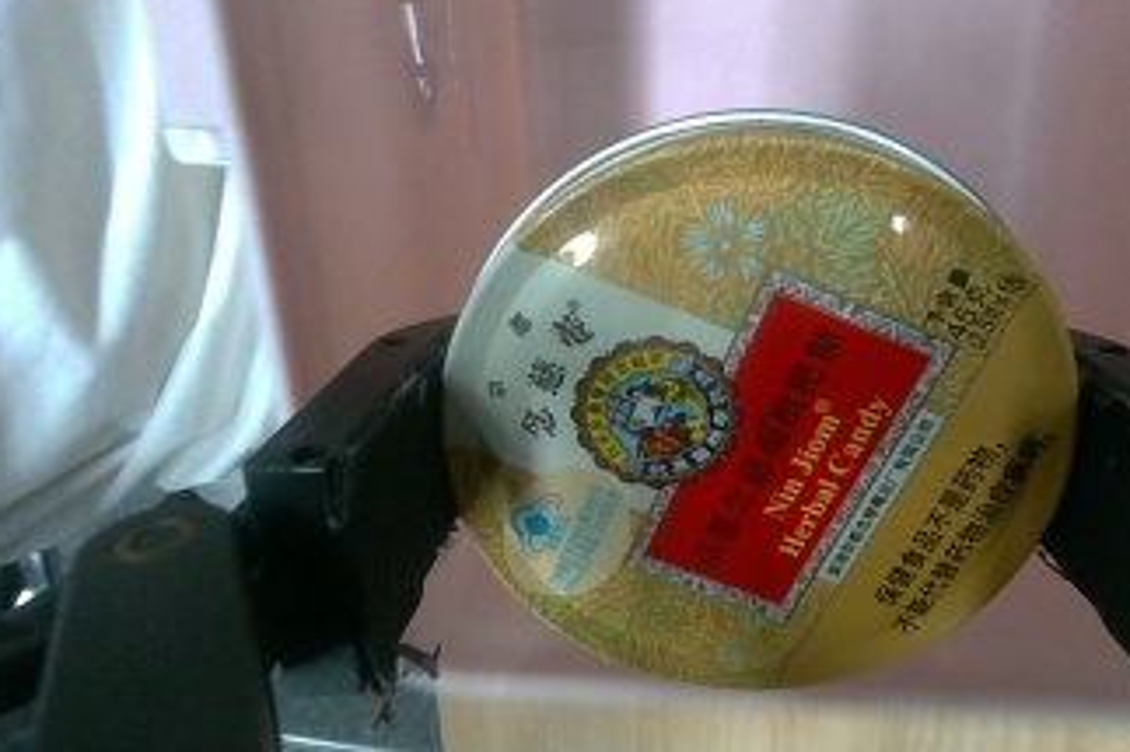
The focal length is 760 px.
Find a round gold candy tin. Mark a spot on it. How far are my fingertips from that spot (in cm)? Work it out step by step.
Where the fingertips would meet: at (723, 376), depth ≈ 11.2 cm
Round gold candy tin: at (764, 389), depth ≈ 8.0 cm
Ahead = object depth − fingertip depth = 8.0 − 11.2 = -3.2 cm
Right of the fingertips ≈ 0.2 cm
Down from the fingertips ≈ 0.0 cm
Distance = √(ahead² + right² + down²) = √((-3.2)² + 0.2² + 0.0²) = 3.2 cm
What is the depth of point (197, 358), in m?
0.265
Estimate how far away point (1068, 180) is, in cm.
20.9
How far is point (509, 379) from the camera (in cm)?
8.3
